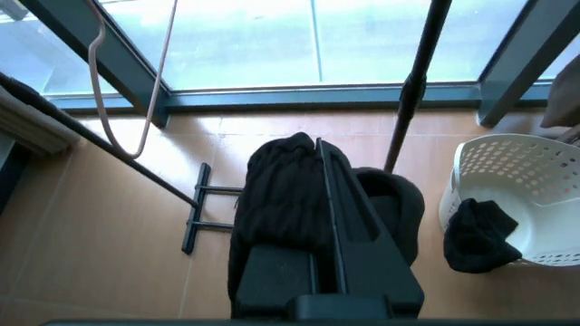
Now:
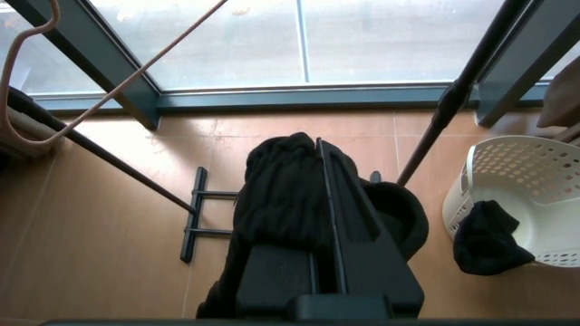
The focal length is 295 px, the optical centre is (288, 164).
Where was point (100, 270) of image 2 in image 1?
[108, 259]
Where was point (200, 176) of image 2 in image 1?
[204, 171]
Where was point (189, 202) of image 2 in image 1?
[192, 196]
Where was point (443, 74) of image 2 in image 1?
[444, 74]
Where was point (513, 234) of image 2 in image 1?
[511, 234]
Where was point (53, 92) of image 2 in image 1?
[71, 92]
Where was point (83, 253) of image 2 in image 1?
[94, 242]
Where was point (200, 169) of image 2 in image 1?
[204, 165]
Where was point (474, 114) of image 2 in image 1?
[476, 114]
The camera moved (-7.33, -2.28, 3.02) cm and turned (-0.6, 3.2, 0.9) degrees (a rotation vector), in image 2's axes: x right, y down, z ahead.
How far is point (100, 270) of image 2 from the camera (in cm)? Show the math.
Same point in image 1: (108, 259)
Lens distortion: small
Corrected for the turn = (108, 259) rotated by (0.6, -3.2, -0.9) degrees = (87, 262)
Parallax in x = 87 − 100 = -13 px
Pixels from centre = 87 − 288 = -201 px
Depth = (focal length × move right − pixels from centre × move ahead) ÷ parallax = (295 × (-7.33) − (-201) × 3.02) ÷ (-13) = (-2162.35 − (-607.02)) ÷ (-13) = -1555.33 ÷ (-13) = 119.6 cm
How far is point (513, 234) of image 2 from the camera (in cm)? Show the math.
Same point in image 1: (511, 234)
Lens distortion: small
Corrected for the turn = (511, 234) rotated by (0.6, -3.2, -0.9) degrees = (487, 225)
Parallax in x = 487 − 513 = -26 px
Pixels from centre = 487 − 288 = 199 px
Depth = (focal length × move right − pixels from centre × move ahead) ÷ parallax = (295 × (-7.33) − 199 × 3.02) ÷ (-26) = (-2162.35 − 600.98) ÷ (-26) = -2763.33 ÷ (-26) = 106.3 cm
